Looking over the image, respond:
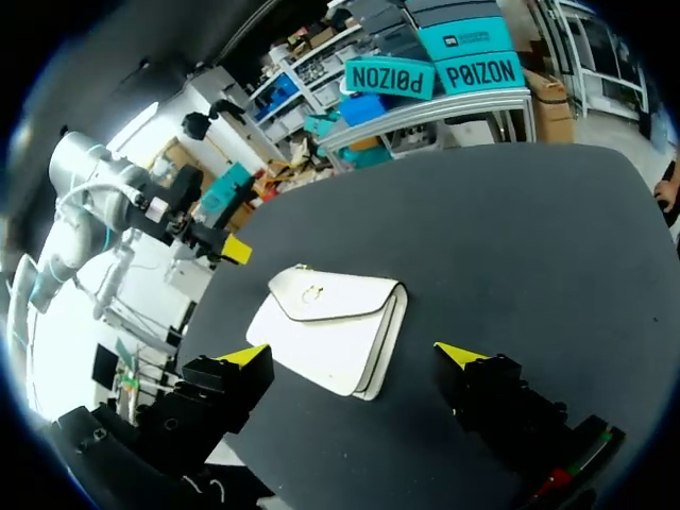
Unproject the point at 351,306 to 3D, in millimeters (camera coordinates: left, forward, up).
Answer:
(1, 235, -45)

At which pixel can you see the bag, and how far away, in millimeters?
(324, 324), 246 millimeters

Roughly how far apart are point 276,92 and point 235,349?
131.90 inches

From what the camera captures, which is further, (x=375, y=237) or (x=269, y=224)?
(x=269, y=224)

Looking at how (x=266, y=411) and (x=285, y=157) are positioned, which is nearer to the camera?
(x=266, y=411)

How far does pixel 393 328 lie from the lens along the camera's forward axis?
24.8cm

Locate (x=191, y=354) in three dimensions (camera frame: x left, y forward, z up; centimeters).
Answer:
(47.3, 50.0, -26.7)

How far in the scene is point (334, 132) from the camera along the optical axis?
982 mm

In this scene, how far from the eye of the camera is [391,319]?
9.63 inches

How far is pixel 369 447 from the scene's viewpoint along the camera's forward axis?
0.610 ft

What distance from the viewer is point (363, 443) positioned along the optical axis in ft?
0.628

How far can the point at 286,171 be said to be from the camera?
134.38 inches

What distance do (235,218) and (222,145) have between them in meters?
1.287

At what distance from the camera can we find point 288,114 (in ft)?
8.718

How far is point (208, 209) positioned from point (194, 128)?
1.764 metres

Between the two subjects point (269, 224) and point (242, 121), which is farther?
point (242, 121)

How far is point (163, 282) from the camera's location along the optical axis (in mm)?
2161

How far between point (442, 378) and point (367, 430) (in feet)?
0.566
